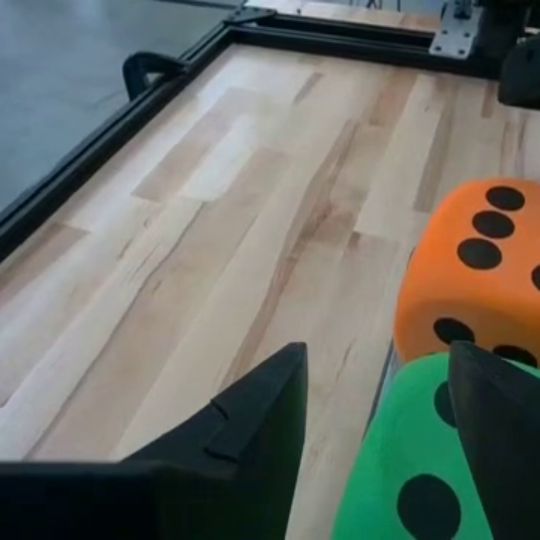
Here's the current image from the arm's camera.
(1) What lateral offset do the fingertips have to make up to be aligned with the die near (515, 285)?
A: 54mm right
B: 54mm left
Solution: A
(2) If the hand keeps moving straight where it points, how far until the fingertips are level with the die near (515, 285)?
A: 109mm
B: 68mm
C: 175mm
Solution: B
